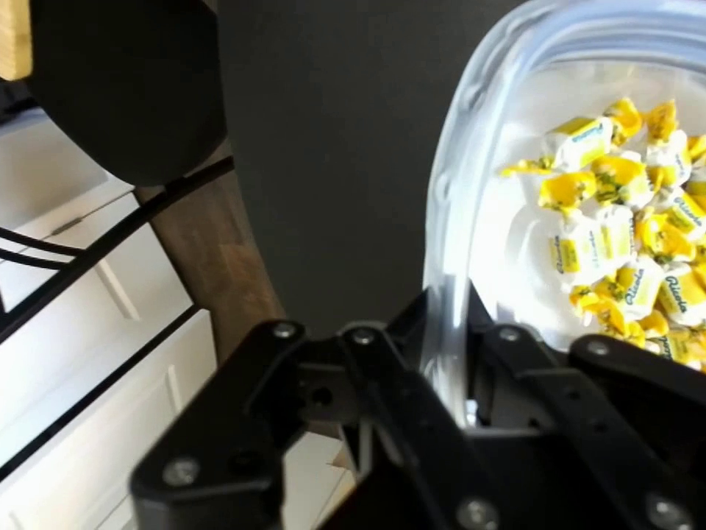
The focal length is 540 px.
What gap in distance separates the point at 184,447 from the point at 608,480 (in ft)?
0.214

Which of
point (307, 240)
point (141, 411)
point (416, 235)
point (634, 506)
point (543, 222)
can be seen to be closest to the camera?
point (634, 506)

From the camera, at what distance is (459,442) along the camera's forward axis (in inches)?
3.28

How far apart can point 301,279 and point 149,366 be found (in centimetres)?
151.9

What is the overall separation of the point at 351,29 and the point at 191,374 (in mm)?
1904

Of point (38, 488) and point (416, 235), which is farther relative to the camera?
point (38, 488)

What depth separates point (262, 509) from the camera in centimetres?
8.7

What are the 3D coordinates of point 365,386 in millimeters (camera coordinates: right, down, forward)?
(2, 24, 107)

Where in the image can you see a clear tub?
[459, 185]

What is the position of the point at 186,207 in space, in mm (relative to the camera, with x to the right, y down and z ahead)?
(-550, -188, 1776)

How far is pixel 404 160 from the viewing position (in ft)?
1.349

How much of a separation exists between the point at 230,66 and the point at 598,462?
1.416 feet

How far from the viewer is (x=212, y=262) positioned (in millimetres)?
1871

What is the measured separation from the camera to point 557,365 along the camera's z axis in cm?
11.3

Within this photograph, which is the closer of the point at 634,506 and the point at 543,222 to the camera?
the point at 634,506

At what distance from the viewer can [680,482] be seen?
0.076 metres

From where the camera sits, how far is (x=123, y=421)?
1816 mm

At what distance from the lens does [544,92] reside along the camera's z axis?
199mm
